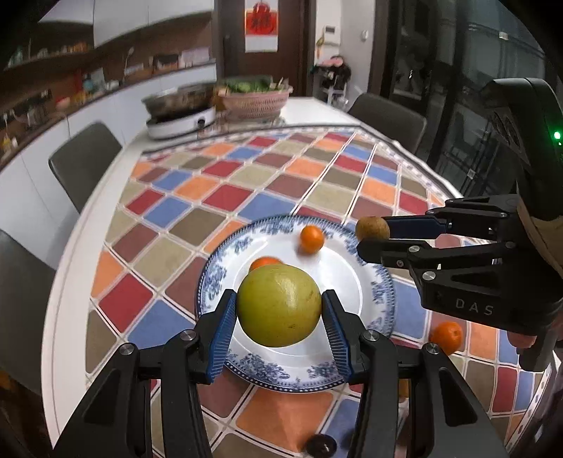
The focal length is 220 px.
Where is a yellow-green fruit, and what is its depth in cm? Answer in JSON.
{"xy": [278, 299], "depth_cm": 9.8}
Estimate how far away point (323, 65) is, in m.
1.539
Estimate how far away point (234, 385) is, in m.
0.163
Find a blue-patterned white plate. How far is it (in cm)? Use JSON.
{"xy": [303, 366], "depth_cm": 17.0}
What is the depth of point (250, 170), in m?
0.407
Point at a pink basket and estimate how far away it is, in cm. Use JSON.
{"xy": [253, 105], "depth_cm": 55.6}
